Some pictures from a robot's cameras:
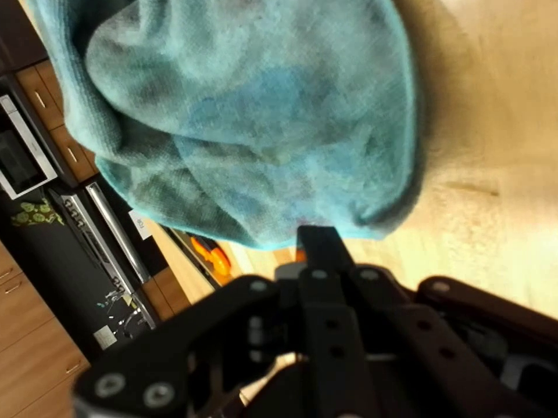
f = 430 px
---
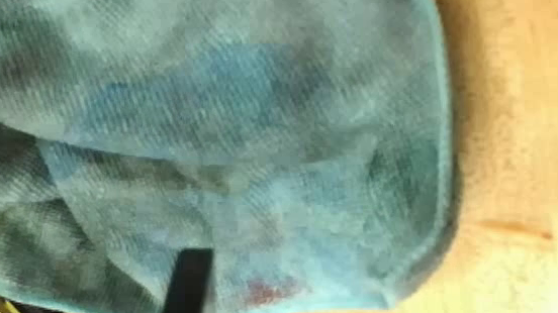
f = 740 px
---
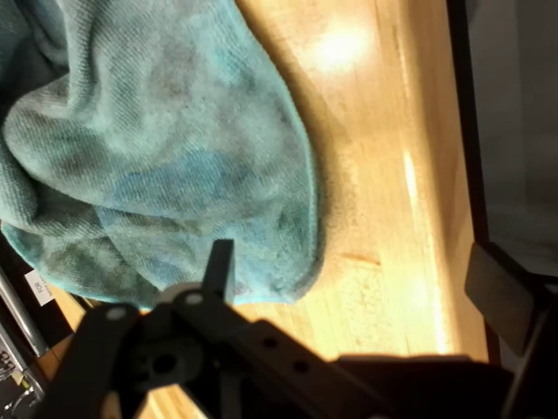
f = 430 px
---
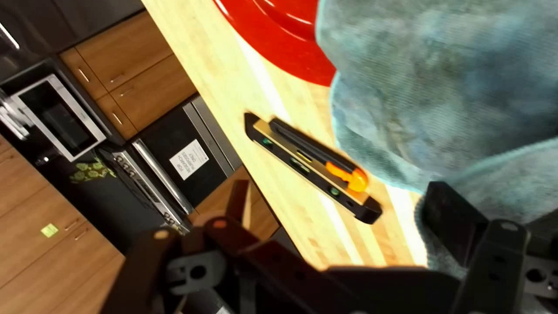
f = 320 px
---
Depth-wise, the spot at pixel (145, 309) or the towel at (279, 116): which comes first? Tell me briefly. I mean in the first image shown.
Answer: The towel at (279, 116) is nearer.
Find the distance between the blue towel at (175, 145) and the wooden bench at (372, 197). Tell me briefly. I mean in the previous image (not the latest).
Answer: The distance is about 10.4 cm.
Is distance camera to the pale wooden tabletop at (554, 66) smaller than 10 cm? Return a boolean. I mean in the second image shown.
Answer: False
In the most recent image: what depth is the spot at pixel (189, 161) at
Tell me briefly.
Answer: The spot at pixel (189, 161) sits about 260.0 cm away.
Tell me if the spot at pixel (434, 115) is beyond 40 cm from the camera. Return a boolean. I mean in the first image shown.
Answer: False
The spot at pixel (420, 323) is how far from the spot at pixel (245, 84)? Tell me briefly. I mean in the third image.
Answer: Looks like 12.6 cm.
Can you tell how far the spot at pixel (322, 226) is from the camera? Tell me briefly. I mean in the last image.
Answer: Roughly 55.3 cm.
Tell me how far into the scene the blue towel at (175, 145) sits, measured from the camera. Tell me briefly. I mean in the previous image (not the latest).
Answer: Approximately 21.4 cm.
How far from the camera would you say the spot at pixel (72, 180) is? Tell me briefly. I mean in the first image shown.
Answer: The camera is 241.2 cm from the spot at pixel (72, 180).
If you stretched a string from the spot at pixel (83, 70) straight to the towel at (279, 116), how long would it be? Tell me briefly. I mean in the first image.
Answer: Somewhere around 11.9 cm.
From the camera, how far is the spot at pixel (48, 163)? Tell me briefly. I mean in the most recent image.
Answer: Maybe 248.6 cm.
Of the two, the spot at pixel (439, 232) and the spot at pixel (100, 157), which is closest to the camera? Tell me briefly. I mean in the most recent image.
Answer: the spot at pixel (439, 232)
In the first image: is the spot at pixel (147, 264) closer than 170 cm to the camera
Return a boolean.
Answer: False
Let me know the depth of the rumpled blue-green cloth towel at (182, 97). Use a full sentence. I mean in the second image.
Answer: The rumpled blue-green cloth towel at (182, 97) sits about 22.1 cm away.
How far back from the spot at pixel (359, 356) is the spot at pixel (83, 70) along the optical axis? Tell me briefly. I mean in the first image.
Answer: The spot at pixel (83, 70) is farther by 13.8 cm.
